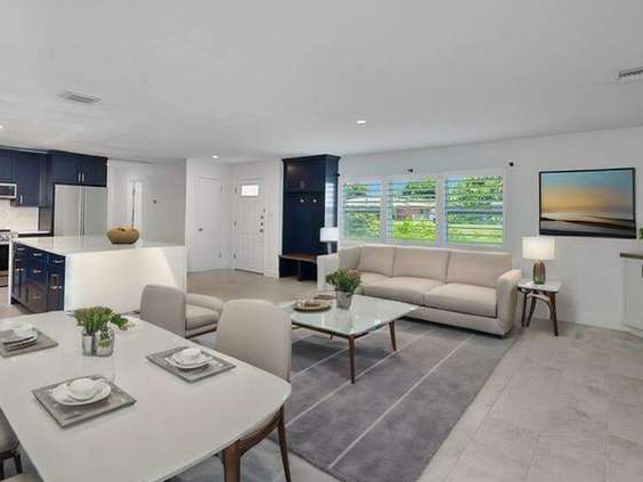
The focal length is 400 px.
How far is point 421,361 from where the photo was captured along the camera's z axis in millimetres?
3867

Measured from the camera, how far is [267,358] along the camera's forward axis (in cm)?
208

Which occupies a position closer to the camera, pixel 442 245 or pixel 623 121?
pixel 623 121

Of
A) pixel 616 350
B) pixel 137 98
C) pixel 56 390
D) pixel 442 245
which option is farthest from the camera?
pixel 442 245

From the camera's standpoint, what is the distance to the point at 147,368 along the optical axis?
1.70m

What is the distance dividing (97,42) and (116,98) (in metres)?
1.29

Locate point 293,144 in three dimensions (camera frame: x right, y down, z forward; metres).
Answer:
(-0.46, -1.50, 6.26)

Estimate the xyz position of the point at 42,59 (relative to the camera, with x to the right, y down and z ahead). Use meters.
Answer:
(-2.03, -1.32, 2.72)

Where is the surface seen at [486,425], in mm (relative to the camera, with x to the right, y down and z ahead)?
(1066, 1220, 2817)

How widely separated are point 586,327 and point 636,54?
351 cm

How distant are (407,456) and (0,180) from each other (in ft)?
24.8

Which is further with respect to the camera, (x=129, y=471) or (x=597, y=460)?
(x=597, y=460)

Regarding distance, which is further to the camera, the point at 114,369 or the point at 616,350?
the point at 616,350

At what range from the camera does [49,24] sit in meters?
2.22

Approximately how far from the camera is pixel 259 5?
83.1 inches

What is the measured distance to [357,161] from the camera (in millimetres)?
7503

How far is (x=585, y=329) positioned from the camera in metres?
5.24

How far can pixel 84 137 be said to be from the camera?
218 inches

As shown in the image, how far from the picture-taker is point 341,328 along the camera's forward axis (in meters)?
3.51

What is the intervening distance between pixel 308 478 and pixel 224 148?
5.57m

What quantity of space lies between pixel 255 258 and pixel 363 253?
9.92 feet

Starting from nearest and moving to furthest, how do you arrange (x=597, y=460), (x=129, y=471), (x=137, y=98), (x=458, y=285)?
1. (x=129, y=471)
2. (x=597, y=460)
3. (x=137, y=98)
4. (x=458, y=285)

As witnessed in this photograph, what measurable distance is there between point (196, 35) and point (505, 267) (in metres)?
4.54
